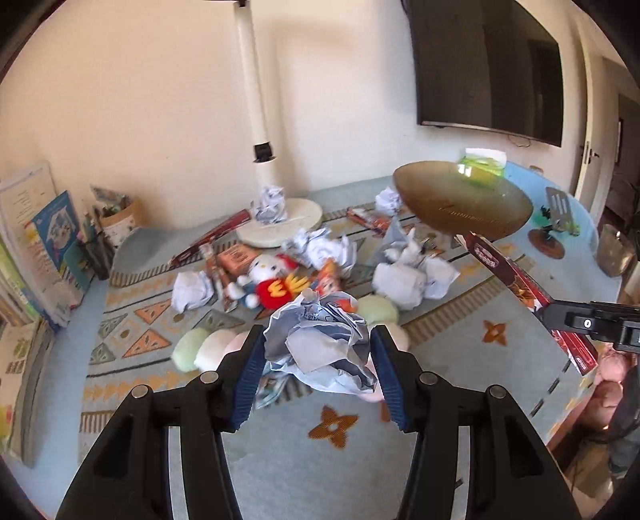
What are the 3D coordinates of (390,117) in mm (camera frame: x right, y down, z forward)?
(171, -349, 481)

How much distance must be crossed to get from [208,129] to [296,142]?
0.594ft

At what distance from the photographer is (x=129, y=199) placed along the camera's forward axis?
34.5 cm

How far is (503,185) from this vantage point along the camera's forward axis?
0.38 meters

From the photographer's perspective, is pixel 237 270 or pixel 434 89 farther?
pixel 434 89

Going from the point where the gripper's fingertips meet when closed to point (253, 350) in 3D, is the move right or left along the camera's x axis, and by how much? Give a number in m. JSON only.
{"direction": "left", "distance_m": 0.026}

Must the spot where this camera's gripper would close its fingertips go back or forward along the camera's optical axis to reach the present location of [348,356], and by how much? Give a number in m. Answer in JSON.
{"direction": "back", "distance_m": 0.029}

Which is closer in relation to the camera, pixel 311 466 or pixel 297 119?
pixel 311 466

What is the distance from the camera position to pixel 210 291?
300 millimetres

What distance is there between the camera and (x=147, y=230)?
386 mm

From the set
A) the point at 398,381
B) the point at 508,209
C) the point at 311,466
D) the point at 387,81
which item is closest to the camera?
the point at 398,381

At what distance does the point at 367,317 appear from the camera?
9.02 inches

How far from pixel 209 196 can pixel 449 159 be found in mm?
648

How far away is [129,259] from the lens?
0.36 m

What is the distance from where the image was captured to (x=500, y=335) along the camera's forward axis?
21.3 centimetres

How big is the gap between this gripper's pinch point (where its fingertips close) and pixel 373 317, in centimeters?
11.3

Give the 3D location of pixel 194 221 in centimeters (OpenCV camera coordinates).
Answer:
(-26.6, -9.9, 47.9)

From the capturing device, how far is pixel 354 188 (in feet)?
1.75

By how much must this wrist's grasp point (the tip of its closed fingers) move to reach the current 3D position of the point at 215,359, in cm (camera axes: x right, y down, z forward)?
(-9.2, 4.8, 6.6)

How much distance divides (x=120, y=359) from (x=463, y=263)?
49.9cm

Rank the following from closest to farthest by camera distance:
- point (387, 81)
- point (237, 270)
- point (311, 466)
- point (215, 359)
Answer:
point (311, 466) → point (215, 359) → point (237, 270) → point (387, 81)

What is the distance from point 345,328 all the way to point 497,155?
0.66 metres

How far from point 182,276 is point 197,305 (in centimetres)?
4.5

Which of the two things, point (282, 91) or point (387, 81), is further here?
point (387, 81)

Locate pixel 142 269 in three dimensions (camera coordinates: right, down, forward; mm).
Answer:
(-336, 5, 386)

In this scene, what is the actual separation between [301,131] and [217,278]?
33.8 centimetres

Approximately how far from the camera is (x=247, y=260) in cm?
33.7
